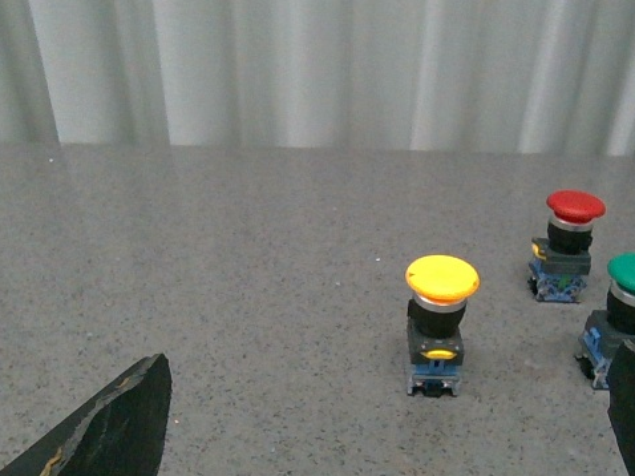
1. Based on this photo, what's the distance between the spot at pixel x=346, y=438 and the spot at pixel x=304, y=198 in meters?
0.319m.
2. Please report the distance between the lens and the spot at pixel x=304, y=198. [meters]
0.559m.
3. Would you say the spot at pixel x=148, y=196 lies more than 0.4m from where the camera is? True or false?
True.
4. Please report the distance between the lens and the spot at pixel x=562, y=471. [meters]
0.258m.
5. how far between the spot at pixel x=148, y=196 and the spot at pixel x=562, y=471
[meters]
0.463m.
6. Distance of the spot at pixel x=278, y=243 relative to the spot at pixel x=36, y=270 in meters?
0.198m.
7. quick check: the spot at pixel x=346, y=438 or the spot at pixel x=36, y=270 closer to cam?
The spot at pixel x=346, y=438.
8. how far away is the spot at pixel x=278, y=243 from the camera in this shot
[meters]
0.471m.
